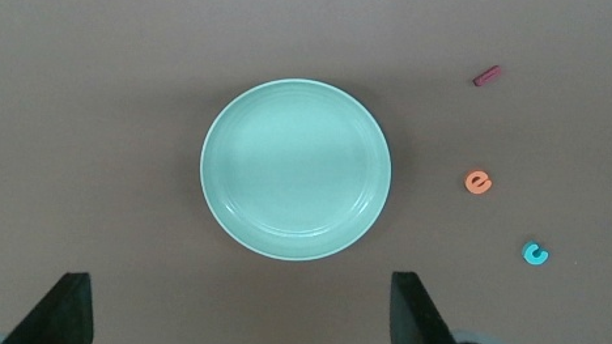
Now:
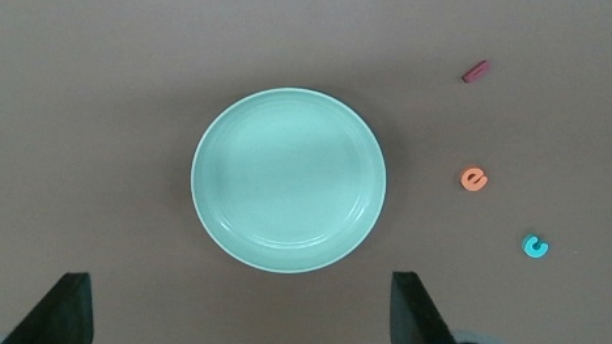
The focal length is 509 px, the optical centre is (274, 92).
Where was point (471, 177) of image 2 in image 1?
[475, 180]
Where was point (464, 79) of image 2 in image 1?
[475, 82]
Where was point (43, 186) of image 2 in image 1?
[58, 158]
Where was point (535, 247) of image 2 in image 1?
[535, 255]
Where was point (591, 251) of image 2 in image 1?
[591, 263]
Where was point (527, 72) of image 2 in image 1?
[539, 80]
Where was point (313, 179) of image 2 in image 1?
[319, 171]
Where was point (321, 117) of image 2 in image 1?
[331, 110]
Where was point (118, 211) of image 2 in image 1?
[128, 187]
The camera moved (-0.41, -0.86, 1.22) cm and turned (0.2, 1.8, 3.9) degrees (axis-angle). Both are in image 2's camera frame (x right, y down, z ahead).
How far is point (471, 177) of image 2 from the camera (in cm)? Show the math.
In image 1: (475, 180)
Lens distortion: small
With the camera's turn undone = (475, 180) rotated by (-0.2, -1.8, -3.9) degrees = (462, 168)
Disparity in x = 462 - 471 = -9 px, too small to triangulate
Estimated depth ≈ 53.3 cm
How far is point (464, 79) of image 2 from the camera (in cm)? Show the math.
In image 1: (475, 82)
Lens distortion: small
With the camera's turn undone = (475, 82) rotated by (-0.2, -1.8, -3.9) degrees = (456, 71)
Disparity in x = 456 - 464 = -8 px, too small to triangulate
Estimated depth ≈ 51.4 cm
